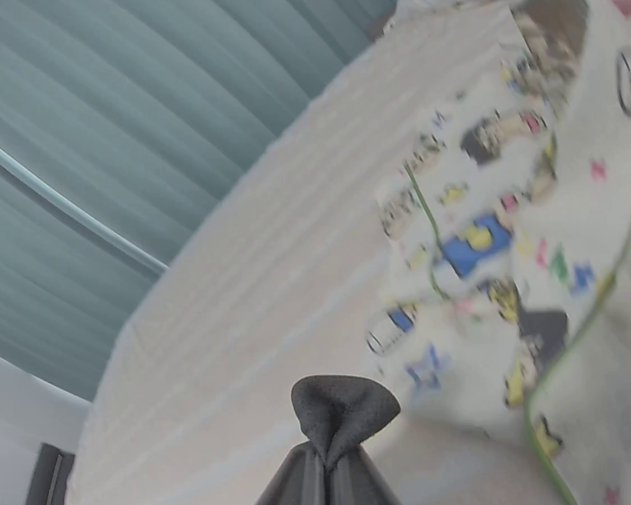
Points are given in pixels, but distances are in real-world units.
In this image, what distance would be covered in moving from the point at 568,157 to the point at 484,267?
0.058 meters

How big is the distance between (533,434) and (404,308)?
0.314 feet

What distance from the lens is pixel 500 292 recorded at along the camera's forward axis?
0.114 m

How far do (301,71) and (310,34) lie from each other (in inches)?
6.21

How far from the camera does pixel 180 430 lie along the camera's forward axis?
296 millimetres

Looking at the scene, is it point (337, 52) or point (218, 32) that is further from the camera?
point (337, 52)

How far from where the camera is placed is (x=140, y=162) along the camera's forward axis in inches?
45.53

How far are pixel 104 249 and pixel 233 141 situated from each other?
849 millimetres

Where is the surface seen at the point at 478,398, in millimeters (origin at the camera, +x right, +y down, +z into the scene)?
(70, 60, 104)

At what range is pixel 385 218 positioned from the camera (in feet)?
0.777

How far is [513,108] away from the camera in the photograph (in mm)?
164

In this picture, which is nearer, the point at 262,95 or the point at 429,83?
the point at 429,83

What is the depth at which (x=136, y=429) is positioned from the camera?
405 mm

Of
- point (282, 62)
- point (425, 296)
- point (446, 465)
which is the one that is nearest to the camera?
point (446, 465)

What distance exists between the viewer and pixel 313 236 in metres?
0.334

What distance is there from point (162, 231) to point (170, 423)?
119.1cm

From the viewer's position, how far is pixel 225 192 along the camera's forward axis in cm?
130.6

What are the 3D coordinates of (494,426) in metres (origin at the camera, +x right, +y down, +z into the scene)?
(0.074, 0.069, 0.094)

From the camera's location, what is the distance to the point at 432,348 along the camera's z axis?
13.3 cm

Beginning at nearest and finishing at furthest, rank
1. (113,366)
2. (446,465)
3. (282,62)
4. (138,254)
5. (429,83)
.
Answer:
(446,465)
(429,83)
(113,366)
(282,62)
(138,254)

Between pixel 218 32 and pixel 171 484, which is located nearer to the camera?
pixel 171 484

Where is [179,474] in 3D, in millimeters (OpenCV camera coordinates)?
(-152, 238, 246)

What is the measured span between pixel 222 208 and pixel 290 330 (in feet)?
2.366
